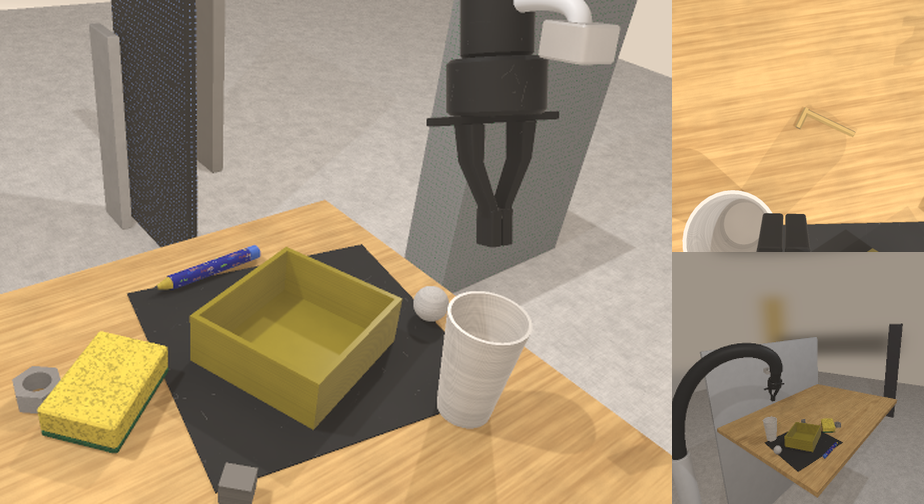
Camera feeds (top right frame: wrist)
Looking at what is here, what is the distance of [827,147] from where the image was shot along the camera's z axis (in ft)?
1.205

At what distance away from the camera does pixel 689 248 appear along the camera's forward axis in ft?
0.745

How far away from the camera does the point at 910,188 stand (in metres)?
0.365

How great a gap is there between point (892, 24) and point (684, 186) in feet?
1.133

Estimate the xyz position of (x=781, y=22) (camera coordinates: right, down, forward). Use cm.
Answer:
(-2.2, -14.0, 39.8)

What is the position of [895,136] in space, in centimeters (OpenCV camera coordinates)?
(12.4, 1.3, 37.8)

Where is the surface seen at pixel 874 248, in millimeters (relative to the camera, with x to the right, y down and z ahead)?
(89, 142, 345)

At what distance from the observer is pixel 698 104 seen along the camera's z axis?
1.196 ft

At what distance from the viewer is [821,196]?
0.354 meters

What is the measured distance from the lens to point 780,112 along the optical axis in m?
0.372

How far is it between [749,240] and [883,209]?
0.534ft

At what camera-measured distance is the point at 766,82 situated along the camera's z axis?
14.90 inches

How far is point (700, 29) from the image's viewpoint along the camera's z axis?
386 mm

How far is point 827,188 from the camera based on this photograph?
14.04 inches
